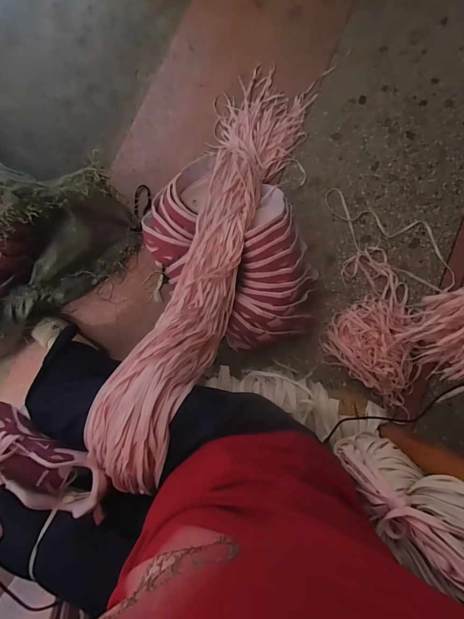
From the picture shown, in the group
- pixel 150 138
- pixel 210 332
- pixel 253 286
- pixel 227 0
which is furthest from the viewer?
pixel 227 0

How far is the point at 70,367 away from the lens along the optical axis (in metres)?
0.69

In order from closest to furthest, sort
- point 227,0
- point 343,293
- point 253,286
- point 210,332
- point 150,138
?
1. point 210,332
2. point 253,286
3. point 343,293
4. point 150,138
5. point 227,0

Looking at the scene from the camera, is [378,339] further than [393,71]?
No

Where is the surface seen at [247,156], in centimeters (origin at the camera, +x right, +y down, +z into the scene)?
(4.6, -44.5, 97.0)

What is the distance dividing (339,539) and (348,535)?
10mm

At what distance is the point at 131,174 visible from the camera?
41.48 inches

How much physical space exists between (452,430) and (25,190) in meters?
1.20

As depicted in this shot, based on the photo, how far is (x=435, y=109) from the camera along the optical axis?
108.3cm

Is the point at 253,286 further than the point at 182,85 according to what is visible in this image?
No

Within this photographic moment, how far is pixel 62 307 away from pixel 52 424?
1.524 ft

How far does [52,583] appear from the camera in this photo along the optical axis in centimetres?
47.6

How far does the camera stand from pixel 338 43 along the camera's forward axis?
1.13m

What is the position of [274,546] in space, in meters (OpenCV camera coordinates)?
(0.030, 0.167, 0.235)

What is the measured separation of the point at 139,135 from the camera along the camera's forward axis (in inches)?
43.35

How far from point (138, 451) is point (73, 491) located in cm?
19.3

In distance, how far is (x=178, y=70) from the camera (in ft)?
3.83

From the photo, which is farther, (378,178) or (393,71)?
(393,71)

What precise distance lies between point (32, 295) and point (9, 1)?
1.46 meters

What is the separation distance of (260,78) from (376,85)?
389mm

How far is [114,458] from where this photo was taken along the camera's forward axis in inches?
18.30

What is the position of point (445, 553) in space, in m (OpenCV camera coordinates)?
(0.196, 0.224, 0.307)

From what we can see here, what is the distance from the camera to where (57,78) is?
4.131 feet
